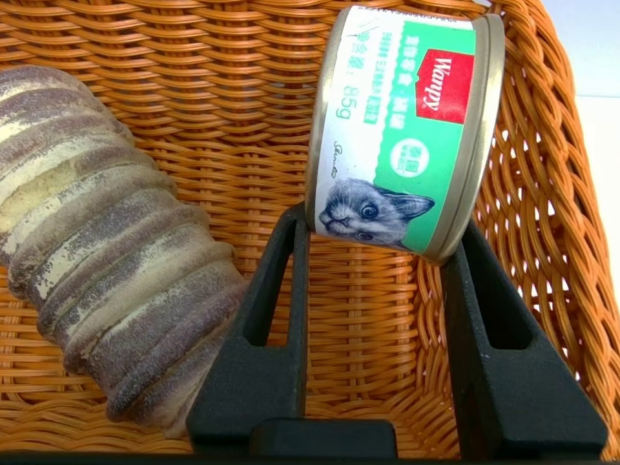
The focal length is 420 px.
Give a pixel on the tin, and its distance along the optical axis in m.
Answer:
(402, 128), 0.098 m

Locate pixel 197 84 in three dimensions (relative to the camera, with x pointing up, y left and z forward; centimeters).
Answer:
(6.6, 5.0, 19.1)

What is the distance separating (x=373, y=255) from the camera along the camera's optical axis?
20.4cm

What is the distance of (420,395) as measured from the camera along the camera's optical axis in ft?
0.575

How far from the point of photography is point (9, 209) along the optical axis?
0.503ft

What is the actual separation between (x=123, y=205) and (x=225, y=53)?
0.251ft

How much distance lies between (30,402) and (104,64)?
5.55 inches

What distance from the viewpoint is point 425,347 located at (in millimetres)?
184

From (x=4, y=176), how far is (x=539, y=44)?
0.637ft

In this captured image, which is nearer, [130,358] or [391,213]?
[391,213]

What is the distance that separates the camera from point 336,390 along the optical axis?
183mm

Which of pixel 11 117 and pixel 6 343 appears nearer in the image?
pixel 11 117

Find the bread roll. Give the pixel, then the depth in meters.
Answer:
(85, 252), 0.148 meters

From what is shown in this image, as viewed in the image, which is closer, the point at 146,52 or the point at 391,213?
the point at 391,213

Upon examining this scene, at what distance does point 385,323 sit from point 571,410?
0.123 metres

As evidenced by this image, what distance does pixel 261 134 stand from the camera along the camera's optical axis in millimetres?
217

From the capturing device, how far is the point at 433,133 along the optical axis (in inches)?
3.82

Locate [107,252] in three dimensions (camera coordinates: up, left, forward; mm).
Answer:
(-7, 68, 146)

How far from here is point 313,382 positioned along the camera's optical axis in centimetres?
18.4
